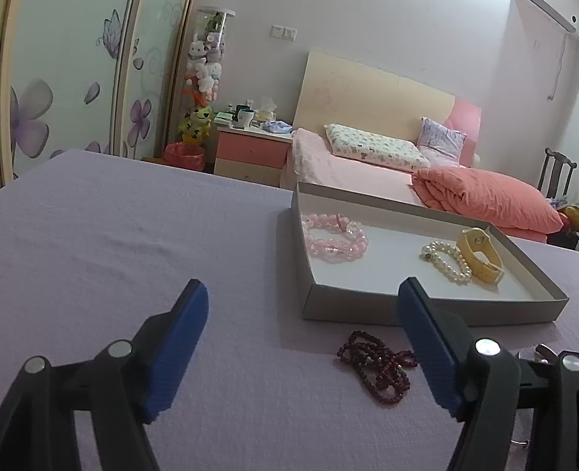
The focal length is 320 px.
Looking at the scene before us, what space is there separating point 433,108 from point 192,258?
7.732 ft

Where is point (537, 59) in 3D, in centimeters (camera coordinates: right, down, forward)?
(224.3, -153.0, 192.3)

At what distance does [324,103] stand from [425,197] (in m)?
1.003

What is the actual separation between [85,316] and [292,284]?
0.563 feet

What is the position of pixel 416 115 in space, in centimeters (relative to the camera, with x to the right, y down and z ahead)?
(92.8, -86.4, 211.4)

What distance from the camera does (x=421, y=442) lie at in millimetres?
160

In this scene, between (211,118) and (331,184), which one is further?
(211,118)

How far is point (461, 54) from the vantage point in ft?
6.372

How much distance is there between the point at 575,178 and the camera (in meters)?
2.032

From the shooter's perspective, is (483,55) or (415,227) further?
(483,55)

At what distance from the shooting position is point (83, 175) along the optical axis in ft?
1.161

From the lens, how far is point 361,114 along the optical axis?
209.6 cm

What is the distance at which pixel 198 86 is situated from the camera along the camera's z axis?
5.976ft

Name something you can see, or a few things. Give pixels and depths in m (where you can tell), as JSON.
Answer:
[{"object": "bed", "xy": [358, 171], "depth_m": 1.653}, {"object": "wall air conditioner", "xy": [549, 8]}, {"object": "pink bedside cabinet", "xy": [250, 153], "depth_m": 1.912}, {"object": "folded coral quilt", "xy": [489, 197], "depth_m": 1.171}, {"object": "pale headboard", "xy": [368, 92], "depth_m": 2.028}]

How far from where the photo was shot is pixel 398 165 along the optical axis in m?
1.831

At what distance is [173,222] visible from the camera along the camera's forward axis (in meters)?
0.319

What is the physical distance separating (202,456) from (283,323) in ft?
0.396
